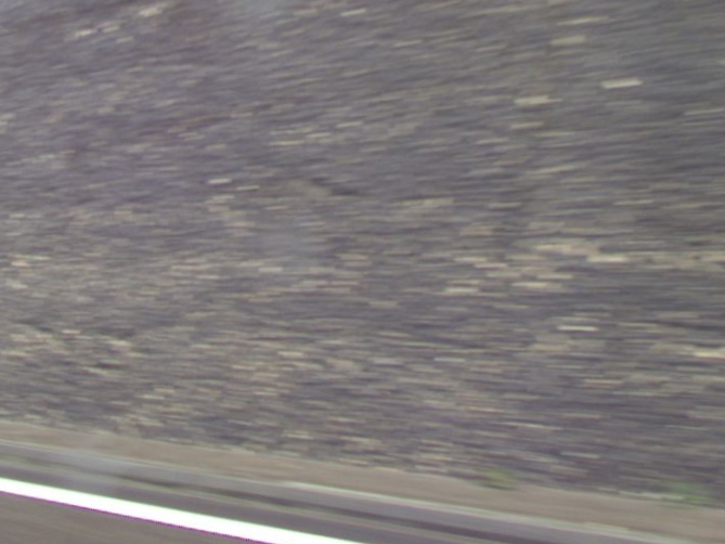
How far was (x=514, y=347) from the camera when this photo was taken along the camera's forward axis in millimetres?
7277

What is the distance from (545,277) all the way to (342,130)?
2051 millimetres

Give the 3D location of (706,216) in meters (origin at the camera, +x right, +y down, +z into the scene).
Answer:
(2.00, -0.32, 6.85)

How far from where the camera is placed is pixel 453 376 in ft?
24.4

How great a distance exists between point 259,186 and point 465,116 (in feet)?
5.96

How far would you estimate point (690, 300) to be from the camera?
6779 millimetres

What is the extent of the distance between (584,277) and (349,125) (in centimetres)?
229

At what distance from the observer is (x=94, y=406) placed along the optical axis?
9148mm

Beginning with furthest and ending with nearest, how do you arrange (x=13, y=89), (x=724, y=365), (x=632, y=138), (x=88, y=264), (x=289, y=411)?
(x=13, y=89) → (x=88, y=264) → (x=289, y=411) → (x=632, y=138) → (x=724, y=365)

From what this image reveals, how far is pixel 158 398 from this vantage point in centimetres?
876

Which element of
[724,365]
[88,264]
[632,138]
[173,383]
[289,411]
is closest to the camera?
[724,365]

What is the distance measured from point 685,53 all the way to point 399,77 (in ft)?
6.79

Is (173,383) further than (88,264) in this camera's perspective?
No

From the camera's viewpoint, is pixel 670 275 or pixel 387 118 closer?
pixel 670 275

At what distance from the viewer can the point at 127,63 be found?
32.9 ft

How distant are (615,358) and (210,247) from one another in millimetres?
3494

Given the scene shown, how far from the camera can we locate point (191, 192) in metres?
9.14

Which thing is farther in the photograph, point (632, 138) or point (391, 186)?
point (391, 186)

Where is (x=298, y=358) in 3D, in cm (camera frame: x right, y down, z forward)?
(-49, 62, 809)

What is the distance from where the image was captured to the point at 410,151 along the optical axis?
8040mm

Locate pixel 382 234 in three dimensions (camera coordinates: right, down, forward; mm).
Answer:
(121, -270, 8065)

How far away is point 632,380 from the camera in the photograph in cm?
686

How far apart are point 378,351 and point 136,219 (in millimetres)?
2863
